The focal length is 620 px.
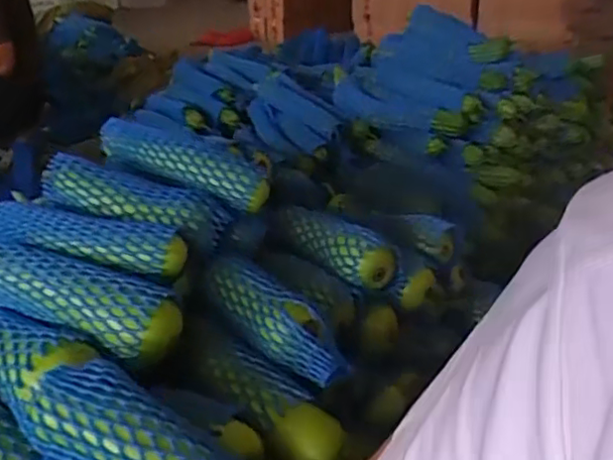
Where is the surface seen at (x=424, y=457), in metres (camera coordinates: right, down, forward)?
(0.046, 0.089, 0.241)

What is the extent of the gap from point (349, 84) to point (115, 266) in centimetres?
76.6

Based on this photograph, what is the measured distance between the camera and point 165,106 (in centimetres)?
146.1

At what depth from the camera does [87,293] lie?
23.07 inches

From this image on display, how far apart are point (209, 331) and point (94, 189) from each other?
0.216 meters

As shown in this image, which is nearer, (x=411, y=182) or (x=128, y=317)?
(x=128, y=317)

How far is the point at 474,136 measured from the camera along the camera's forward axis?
1.242 m

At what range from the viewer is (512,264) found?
3.901ft

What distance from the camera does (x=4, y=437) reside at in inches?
21.13

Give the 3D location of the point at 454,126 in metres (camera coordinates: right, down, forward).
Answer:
(0.295, -0.206, 1.233)

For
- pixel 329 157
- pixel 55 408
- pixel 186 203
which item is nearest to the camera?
pixel 55 408

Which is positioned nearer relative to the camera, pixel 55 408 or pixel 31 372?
pixel 55 408

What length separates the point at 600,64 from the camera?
1.451 meters

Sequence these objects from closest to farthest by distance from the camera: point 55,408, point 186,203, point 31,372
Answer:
point 55,408
point 31,372
point 186,203

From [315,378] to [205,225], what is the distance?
0.698 ft

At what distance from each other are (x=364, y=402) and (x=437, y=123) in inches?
25.03

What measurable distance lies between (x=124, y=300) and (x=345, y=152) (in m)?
0.758

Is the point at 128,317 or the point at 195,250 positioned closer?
the point at 128,317

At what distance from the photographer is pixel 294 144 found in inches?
51.14

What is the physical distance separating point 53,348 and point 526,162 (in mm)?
1014

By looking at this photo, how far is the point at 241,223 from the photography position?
0.776 metres

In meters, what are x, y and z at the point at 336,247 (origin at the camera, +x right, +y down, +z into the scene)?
(0.037, 0.021, 0.756)

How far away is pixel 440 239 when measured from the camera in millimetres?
826
